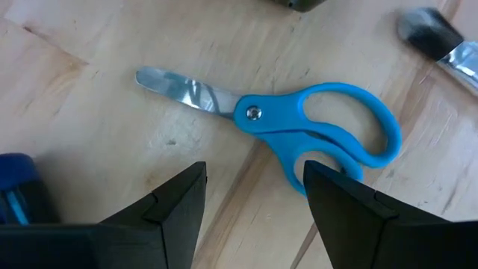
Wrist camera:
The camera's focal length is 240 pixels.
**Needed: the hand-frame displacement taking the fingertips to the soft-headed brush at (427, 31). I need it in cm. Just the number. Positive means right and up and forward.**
8, 6, 3

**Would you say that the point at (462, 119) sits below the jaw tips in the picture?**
Nope.

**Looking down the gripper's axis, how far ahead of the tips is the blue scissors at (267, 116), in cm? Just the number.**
1

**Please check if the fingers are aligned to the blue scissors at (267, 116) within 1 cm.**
Nope.

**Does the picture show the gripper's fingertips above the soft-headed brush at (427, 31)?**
Nope.

